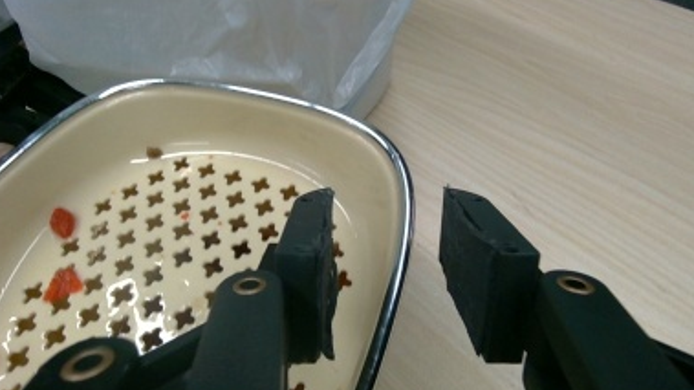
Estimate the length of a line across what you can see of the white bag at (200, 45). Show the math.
True span ≈ 17.0 cm
Endpoints: (26, 45), (390, 45)
Span in pixels = 390 − 26 = 364 px
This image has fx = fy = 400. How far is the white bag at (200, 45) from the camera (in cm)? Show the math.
Depth = focal length × true span / span in pixels = 400 × 17.0 / 364 = 18.7 cm
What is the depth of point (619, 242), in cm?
24.8
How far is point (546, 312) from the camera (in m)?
0.066
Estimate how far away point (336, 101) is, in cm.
22.4
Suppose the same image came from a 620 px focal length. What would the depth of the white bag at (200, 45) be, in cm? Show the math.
Depth = focal length × true span / span in pixels = 620 × 17.0 / 364 = 29.0 cm
